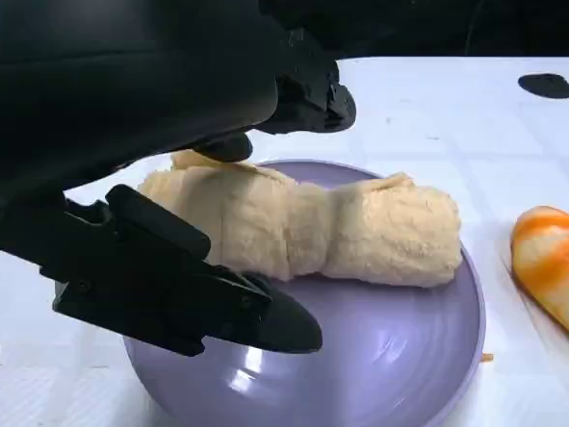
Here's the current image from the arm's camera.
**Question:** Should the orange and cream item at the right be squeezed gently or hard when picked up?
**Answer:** Gently

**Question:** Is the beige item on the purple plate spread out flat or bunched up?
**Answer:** It is bunched up.

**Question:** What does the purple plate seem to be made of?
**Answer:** Shiny plastic or glazed ceramic

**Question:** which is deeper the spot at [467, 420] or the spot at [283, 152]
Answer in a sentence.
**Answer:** The spot at [283, 152] lies farther out.

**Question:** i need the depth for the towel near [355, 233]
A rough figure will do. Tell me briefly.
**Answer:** About 20 centimeters.

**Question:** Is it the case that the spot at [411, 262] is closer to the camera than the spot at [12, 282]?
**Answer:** yes

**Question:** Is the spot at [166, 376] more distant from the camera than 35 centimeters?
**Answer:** no

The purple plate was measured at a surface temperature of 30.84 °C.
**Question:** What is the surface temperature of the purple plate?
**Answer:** 30.84 °C

